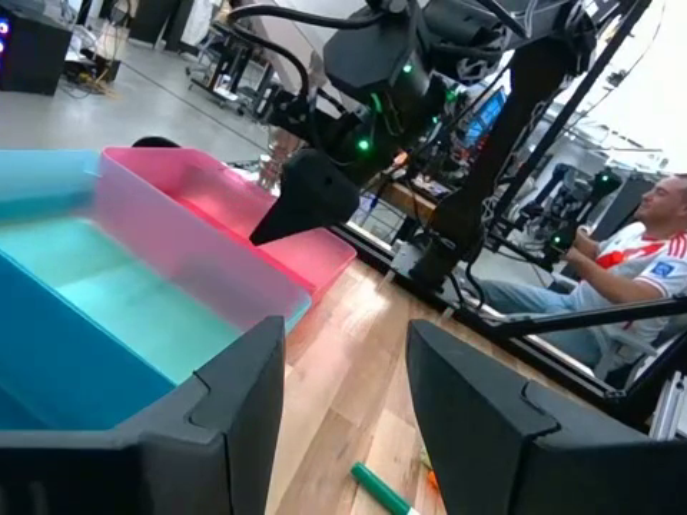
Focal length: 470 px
<question>The spot at (103, 99) or the spot at (465, 485): which one is farther away from the camera?
A. the spot at (103, 99) B. the spot at (465, 485)</question>
<answer>A</answer>
<question>Can you tell me which is farther away, the spot at (671, 49) or the spot at (305, 218)?
A. the spot at (671, 49) B. the spot at (305, 218)</question>
<answer>A</answer>
<question>Estimate depth: the spot at (46, 346).
A. 0.46 m B. 0.92 m C. 0.23 m</question>
<answer>C</answer>
<question>How far into the scene is the spot at (196, 136), counting from the camera?
A. 1.85 m B. 4.02 m C. 0.85 m</question>
<answer>B</answer>
<question>Estimate the true distance between the spot at (671, 49) and the spot at (196, 136).
A. 3.73 m B. 7.76 m</question>
<answer>A</answer>
